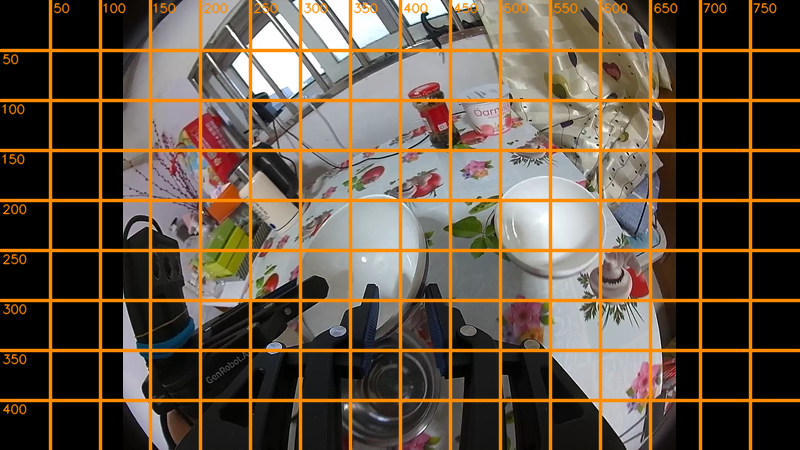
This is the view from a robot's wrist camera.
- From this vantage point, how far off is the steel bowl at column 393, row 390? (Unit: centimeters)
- 18.1cm
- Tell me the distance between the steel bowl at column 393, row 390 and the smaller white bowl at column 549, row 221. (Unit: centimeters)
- 24.6cm
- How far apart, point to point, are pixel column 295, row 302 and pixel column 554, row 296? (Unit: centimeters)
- 22.7cm
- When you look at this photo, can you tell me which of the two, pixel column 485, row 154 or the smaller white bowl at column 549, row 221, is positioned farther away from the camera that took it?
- pixel column 485, row 154
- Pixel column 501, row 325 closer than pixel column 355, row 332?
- nope
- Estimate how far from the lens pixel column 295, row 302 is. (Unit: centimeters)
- 12.7cm
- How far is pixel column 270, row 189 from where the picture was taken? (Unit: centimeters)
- 46.9cm
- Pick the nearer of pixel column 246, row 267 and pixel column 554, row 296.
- pixel column 554, row 296
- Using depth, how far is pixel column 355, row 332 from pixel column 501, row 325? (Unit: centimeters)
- 15.9cm
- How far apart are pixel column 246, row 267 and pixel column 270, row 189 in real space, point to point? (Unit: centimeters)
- 26.8cm
